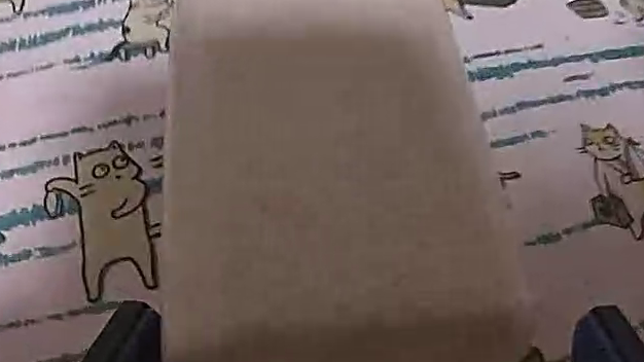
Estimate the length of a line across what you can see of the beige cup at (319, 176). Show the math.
Actual size: about 6.2 cm
Edges: (164, 200), (490, 151)
Size in the image = sqrt((490 - 164)^2 + (200 - 151)^2) = 330 px
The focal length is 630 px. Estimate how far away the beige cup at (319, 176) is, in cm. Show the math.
Depth = focal length * actual size / size in the image = 630 * 6.2 / 330 = 11.8 cm
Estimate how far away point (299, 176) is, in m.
0.11
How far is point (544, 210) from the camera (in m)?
0.18
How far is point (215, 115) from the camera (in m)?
0.12
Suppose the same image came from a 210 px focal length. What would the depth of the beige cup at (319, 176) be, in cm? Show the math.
Depth = focal length * actual size / size in the image = 210 * 6.2 / 330 = 3.9 cm
